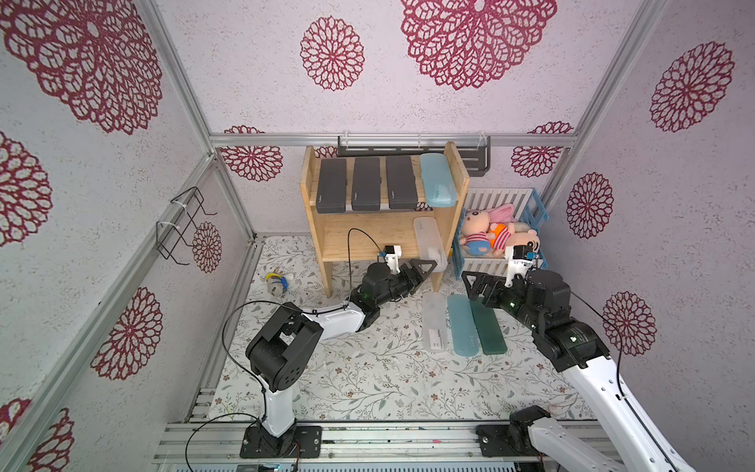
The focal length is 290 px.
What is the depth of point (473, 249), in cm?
105.8
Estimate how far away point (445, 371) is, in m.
0.878
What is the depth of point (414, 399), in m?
0.827
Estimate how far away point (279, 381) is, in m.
0.483
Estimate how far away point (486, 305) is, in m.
0.623
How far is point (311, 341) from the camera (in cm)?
49.5
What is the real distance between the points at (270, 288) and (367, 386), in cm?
46.7
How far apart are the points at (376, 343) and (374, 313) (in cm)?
25.5
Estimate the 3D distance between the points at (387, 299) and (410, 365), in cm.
25.7
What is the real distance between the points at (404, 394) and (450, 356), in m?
0.186
